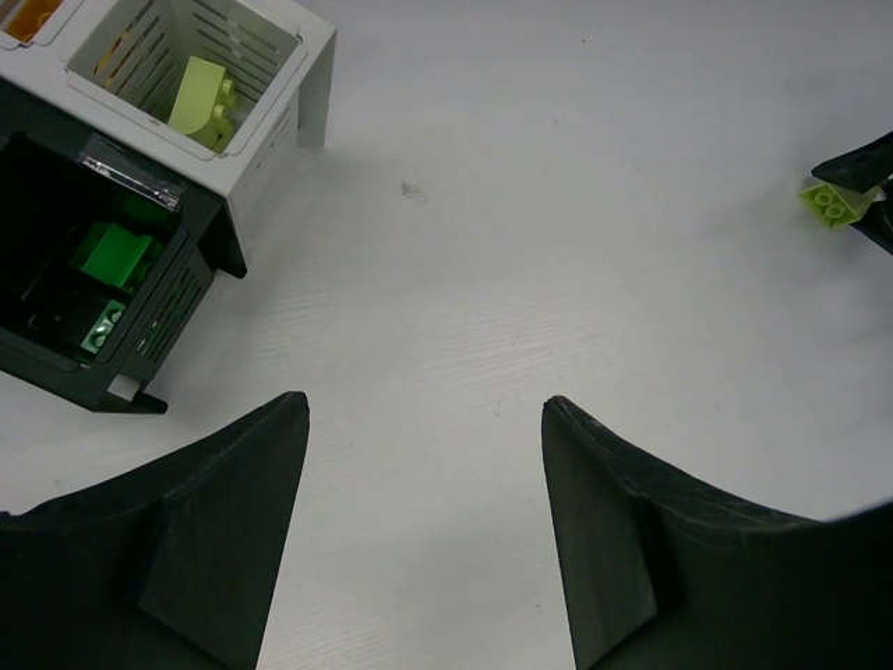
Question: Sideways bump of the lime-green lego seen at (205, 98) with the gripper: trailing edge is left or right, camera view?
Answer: right

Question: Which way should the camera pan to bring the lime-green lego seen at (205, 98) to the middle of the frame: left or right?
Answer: left

